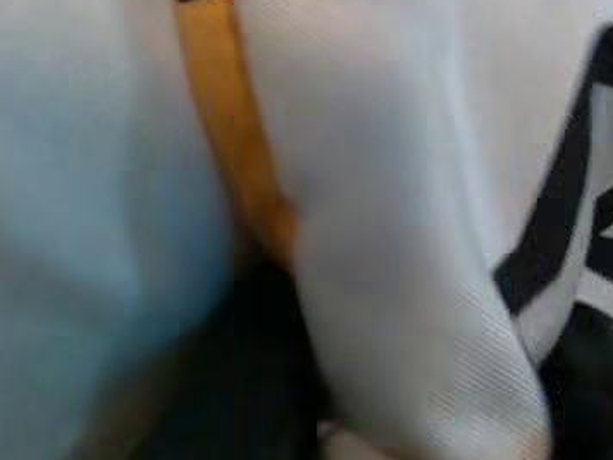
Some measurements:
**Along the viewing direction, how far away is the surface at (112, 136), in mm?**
66 millimeters

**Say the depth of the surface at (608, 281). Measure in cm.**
9.6 centimeters

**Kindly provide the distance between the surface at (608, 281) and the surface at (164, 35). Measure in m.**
0.068 meters

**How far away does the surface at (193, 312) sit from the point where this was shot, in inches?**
3.1 inches

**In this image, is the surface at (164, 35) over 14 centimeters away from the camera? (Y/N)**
N

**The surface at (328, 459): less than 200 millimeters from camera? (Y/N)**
Y

